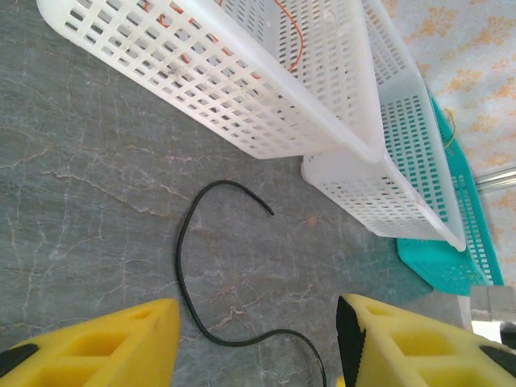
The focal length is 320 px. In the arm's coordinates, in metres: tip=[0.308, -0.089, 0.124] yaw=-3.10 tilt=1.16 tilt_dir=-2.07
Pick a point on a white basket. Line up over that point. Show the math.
White basket: pixel (400, 195)
Where the gripper would land: (92, 327)
Gap right in the image ≈ 0.230 m
Gap up in the image ≈ 0.126 m
Image right, in the arm's axes = (cos(yaw), sin(yaw)) = (cos(-3.10), sin(-3.10)) = (-0.999, -0.042)
Image up, in the arm's axes = (-sin(yaw), cos(yaw)) = (0.042, -0.999)
Move = gap right · image right + gap up · image up = 0.230 · (-0.999, -0.042) + 0.126 · (0.042, -0.999) = (-0.224, -0.136) m
Target = tip + move = (0.308, -0.089) + (-0.224, -0.136) = (0.084, -0.225) m
Length of the move = √((-0.224)² + (-0.136)²) = 0.262 m
Lined up before the move (within 0.02 m)? 0.262 ≥ 0.02, so no
